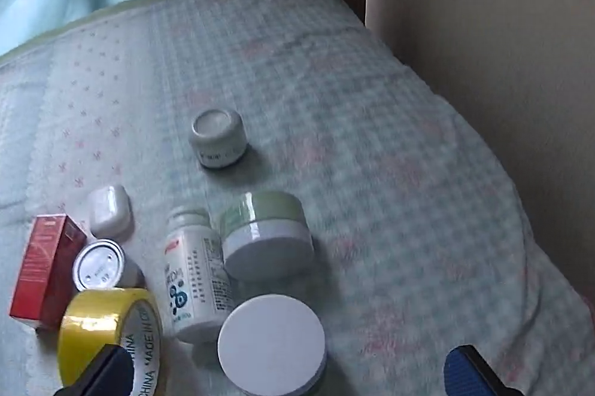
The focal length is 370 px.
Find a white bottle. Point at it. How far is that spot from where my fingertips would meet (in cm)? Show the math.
Where the fingertips would meet: at (288, 347), depth ≈ 12.9 cm
White bottle: at (197, 285), depth ≈ 25.9 cm
Ahead = object depth - fingertip depth = 25.9 - 12.9 = 13.0 cm
Right of the fingertips ≈ -6.4 cm
Down from the fingertips ≈ -0.8 cm
Straight-line distance = sqrt(ahead^2 + right^2 + down^2) = sqrt(13.0^2 + (-6.4)^2 + (-0.8)^2) = 14.5 cm
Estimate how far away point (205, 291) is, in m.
0.258
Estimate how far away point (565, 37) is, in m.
0.307
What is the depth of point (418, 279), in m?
0.293
